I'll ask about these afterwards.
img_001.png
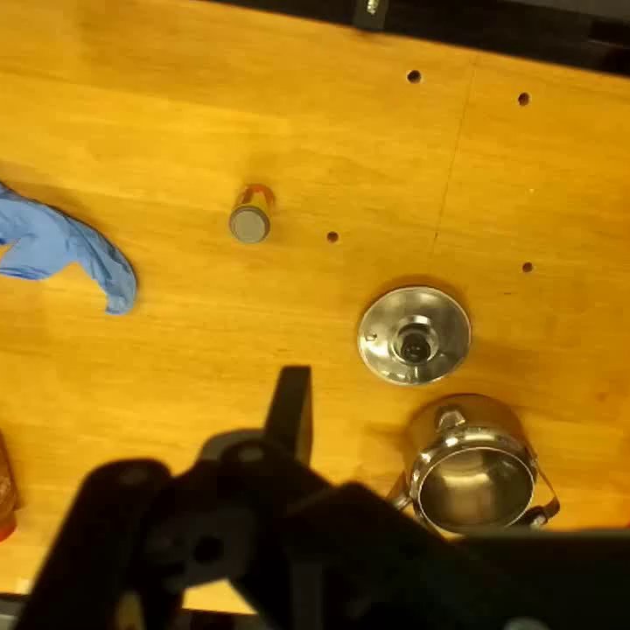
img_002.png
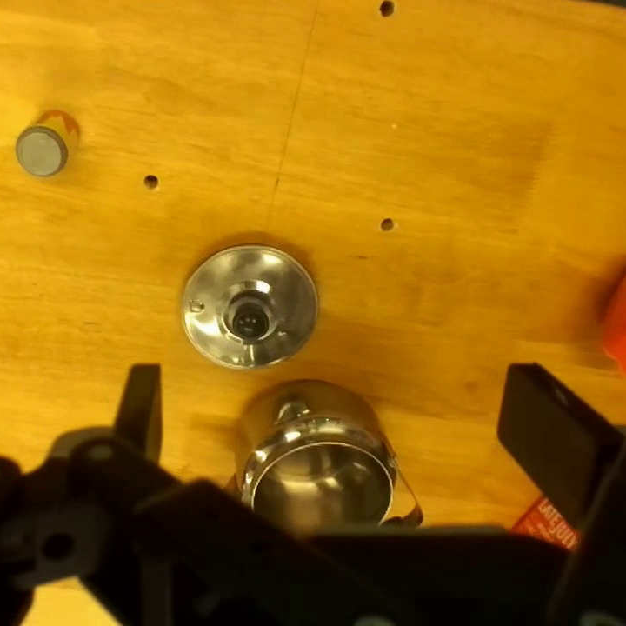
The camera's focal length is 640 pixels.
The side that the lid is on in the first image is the right.
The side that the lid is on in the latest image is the left.
